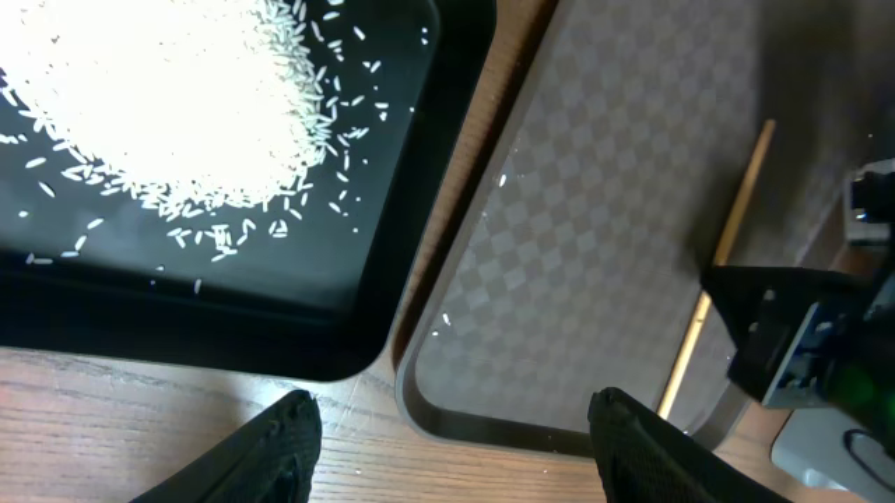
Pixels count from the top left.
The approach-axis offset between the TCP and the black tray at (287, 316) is 12.2 centimetres.
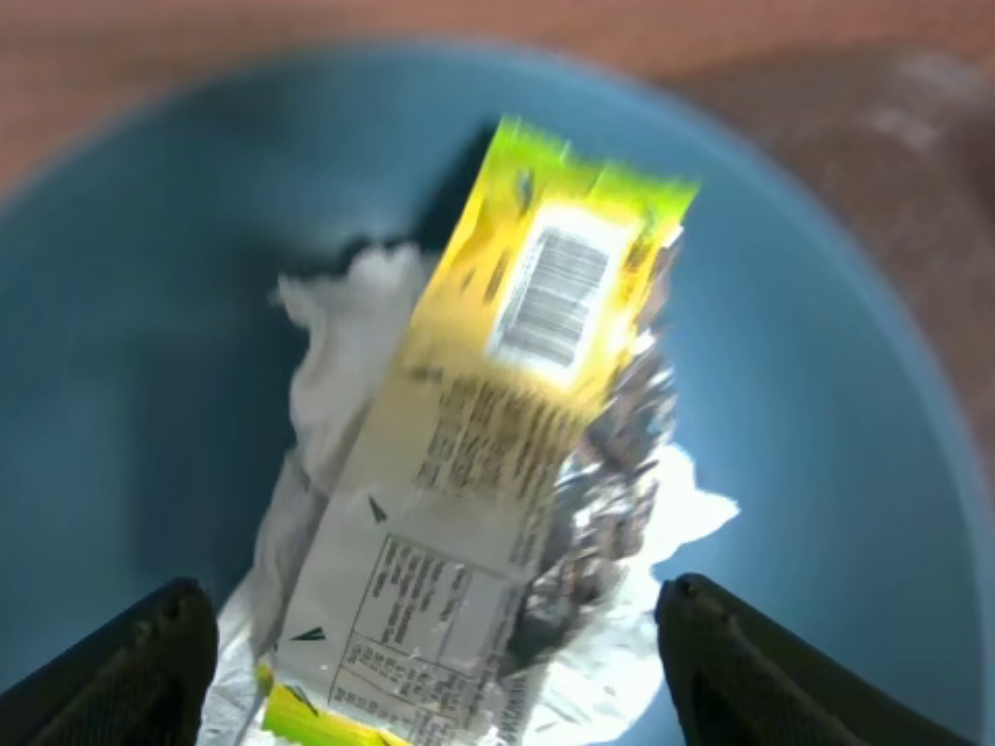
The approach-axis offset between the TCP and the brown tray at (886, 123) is 15.0 centimetres.
